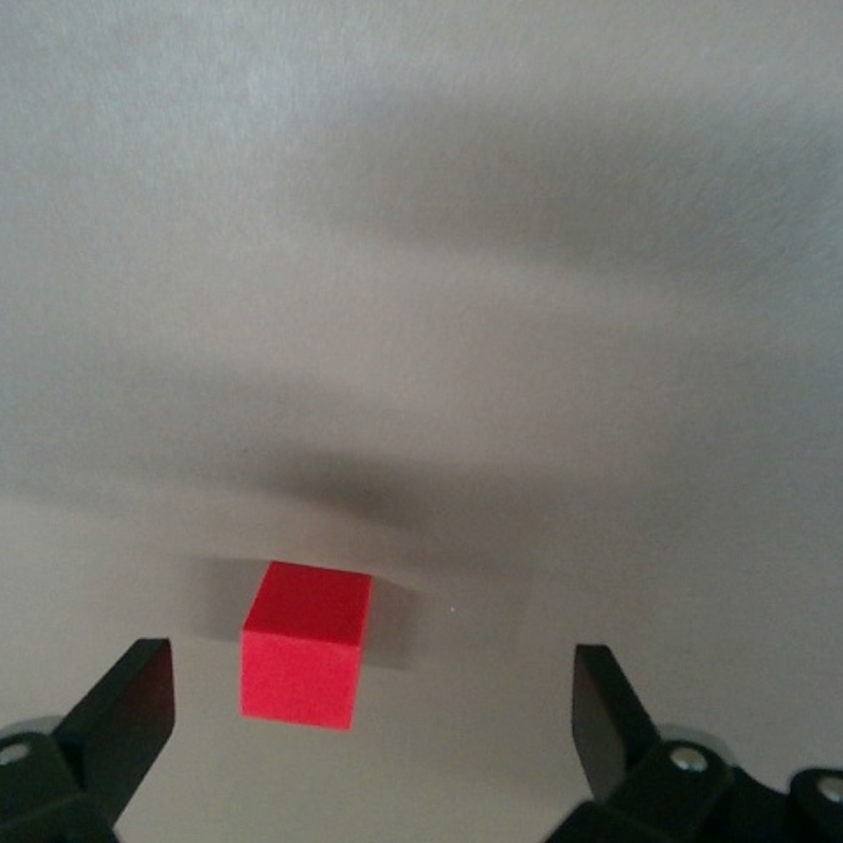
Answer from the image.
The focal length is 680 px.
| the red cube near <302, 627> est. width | 3 cm |
